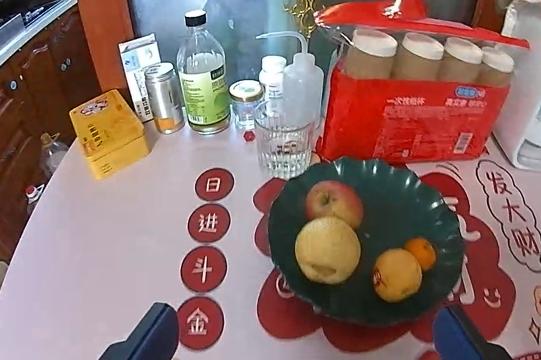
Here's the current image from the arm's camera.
### What's smaller in real life, the yellow tin at (x=109, y=134) or the pear?
pear

### Given that the red apple won't move, must the yellow tin at (x=109, y=134) go left or right to reach it?
right

### In comparison with the small tangerine, is the pear positioned left or right in the photo?
left

### In image coordinates, is the dark green plate at (x=443, y=207) located right or left of the yellow tin at (x=109, y=134)?
right

